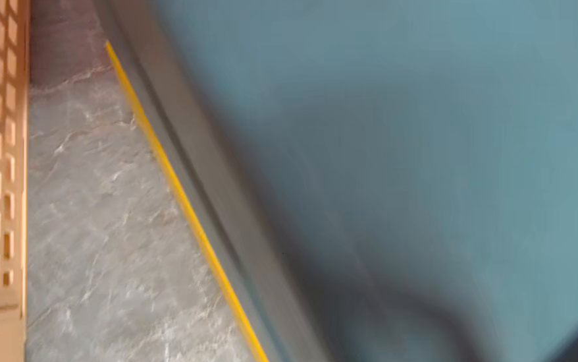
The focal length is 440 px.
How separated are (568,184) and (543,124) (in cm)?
1.7

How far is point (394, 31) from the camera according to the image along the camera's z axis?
0.381 feet

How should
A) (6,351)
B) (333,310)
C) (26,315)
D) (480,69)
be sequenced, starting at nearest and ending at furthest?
(333,310), (480,69), (6,351), (26,315)

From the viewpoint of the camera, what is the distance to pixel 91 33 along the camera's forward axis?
0.323m

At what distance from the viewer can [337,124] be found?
0.350ft

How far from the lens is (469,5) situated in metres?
0.124

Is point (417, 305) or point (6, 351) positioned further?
point (6, 351)

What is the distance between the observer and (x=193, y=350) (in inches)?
11.72

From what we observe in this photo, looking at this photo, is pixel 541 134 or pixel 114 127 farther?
pixel 114 127

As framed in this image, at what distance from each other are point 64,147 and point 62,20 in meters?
0.087

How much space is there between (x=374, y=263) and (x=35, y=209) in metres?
0.262

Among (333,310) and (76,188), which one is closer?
(333,310)

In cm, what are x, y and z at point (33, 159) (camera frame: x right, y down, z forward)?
(-16.4, -1.3, 29.9)

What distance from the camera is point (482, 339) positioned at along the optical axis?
10.4cm

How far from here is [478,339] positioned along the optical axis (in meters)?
0.104

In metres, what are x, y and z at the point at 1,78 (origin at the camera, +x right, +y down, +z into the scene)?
(-0.161, -0.055, 0.261)

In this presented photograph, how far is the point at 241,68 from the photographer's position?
0.104m

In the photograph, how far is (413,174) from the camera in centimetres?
10.9

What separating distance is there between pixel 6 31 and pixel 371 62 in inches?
9.97

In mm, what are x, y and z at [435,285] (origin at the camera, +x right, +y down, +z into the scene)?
(35, 23, 104)

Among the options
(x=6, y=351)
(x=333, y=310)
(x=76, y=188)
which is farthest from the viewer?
(x=76, y=188)

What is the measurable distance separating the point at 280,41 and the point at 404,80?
0.034m

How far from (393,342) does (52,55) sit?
306 mm
